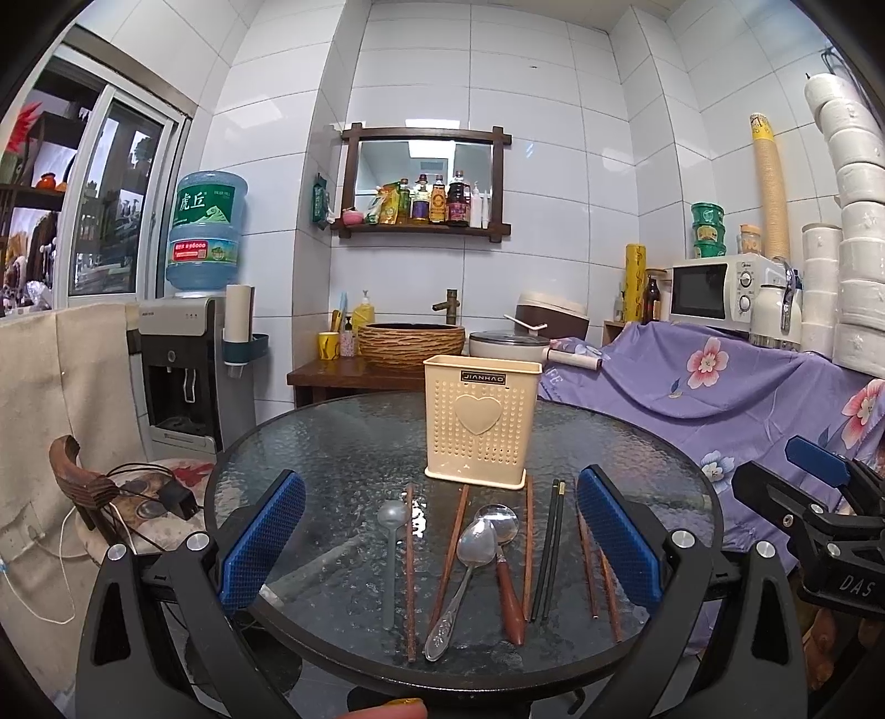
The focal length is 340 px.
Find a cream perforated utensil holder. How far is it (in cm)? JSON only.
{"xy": [480, 402], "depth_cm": 40.2}
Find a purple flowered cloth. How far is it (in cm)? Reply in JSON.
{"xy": [729, 400], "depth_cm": 64.0}
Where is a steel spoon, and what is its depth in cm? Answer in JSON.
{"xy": [502, 517], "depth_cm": 31.8}
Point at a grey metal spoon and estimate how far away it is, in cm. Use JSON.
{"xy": [477, 545], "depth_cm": 28.4}
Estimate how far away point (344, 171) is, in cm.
132.0
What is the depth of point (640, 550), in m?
0.066
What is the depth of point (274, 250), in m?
1.014
